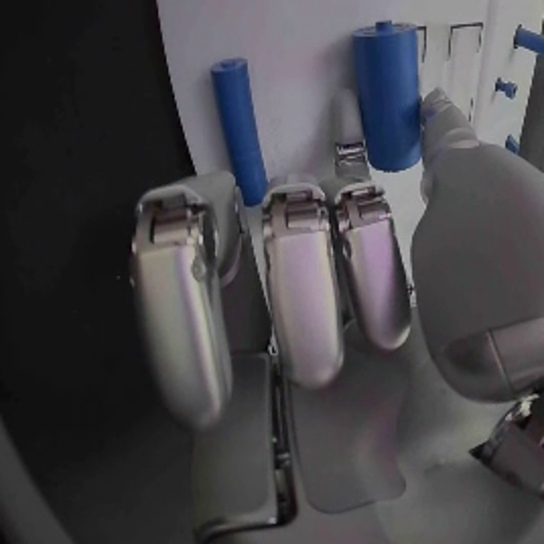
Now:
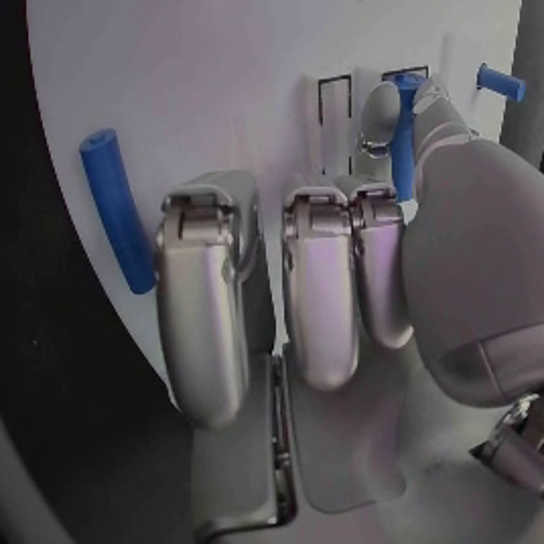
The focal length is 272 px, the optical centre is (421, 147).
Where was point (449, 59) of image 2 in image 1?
[494, 19]
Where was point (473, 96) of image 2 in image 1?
[511, 54]
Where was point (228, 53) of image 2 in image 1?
[333, 2]
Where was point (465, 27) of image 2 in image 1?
out of view
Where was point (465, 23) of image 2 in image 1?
out of view
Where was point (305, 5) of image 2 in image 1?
out of view
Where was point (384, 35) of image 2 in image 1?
out of view
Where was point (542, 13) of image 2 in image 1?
out of view
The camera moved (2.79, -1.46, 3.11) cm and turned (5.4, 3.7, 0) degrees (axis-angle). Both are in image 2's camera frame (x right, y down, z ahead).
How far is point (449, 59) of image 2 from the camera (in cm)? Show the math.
In image 1: (494, 19)
Lens distortion: too large to triangulate
Estimated depth ≈ 21.2 cm
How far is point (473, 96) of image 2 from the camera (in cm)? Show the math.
In image 1: (511, 54)
Lens distortion: too large to triangulate
Estimated depth ≈ 25.8 cm
